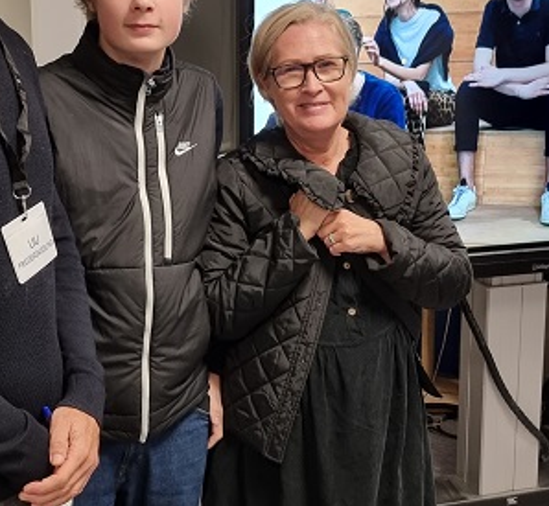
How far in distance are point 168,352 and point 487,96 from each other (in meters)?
1.24

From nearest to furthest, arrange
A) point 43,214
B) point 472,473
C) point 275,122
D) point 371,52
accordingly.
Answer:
point 43,214 < point 275,122 < point 371,52 < point 472,473

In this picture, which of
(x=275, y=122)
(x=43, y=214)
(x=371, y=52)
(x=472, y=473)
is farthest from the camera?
(x=472, y=473)

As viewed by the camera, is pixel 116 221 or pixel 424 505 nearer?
pixel 116 221

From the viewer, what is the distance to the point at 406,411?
1705 mm

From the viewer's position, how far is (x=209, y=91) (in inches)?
63.2

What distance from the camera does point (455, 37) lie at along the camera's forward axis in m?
2.39

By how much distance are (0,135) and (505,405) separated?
1903 mm

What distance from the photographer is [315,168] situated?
5.25 feet

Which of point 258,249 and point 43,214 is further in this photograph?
point 258,249

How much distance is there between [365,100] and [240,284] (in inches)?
35.4

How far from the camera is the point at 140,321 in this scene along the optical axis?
1.48 metres

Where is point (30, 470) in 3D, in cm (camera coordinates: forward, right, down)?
(123, -30, 26)

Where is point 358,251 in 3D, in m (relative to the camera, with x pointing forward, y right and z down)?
(1.56, 0.13, 0.00)

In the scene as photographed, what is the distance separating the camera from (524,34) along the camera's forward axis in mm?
2423

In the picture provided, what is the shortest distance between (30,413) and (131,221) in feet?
1.08

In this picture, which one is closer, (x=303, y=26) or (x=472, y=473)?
(x=303, y=26)

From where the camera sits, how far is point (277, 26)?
1.59 meters

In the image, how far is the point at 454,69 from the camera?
2.39 meters

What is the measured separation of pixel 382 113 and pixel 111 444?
1.13m

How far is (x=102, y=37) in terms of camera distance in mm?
1480

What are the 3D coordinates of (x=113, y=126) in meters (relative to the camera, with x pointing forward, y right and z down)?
(1.47, -0.23, -0.18)

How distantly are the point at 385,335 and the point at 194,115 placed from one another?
0.47 metres
